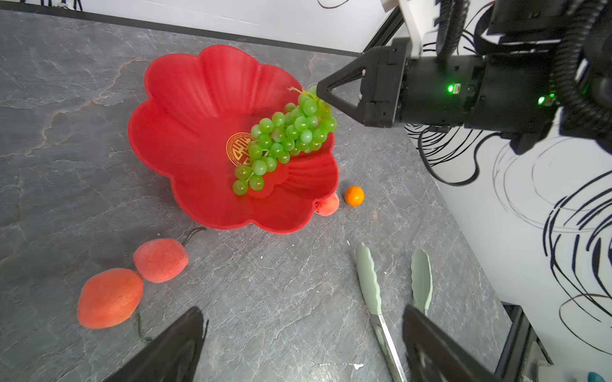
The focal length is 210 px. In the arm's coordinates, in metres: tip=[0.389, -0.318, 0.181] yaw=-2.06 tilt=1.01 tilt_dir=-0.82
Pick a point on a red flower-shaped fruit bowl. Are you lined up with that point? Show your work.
Red flower-shaped fruit bowl: at (213, 92)
Going straight down, the gripper lands at: (228, 311)
Error right in the picture: about -0.064 m
Error up in the picture: about 0.266 m
Picture right, in the arm's axes = (cos(yaw), sin(yaw)) = (cos(-2.06), sin(-2.06)) = (-0.470, -0.883)
Picture up, in the arm's axes = (-sin(yaw), cos(yaw)) = (0.883, -0.470)
Move = error right * picture right + error up * picture up = -0.064 * (-0.470, -0.883) + 0.266 * (0.883, -0.470) = (0.265, -0.069) m
Target = tip + move = (0.389, -0.318) + (0.265, -0.069) = (0.654, -0.387) m
Distance to move = sqrt(0.265^2 + (-0.069)^2) = 0.274 m
Lined up (within 0.02 m)? 0.274 >= 0.02, so no
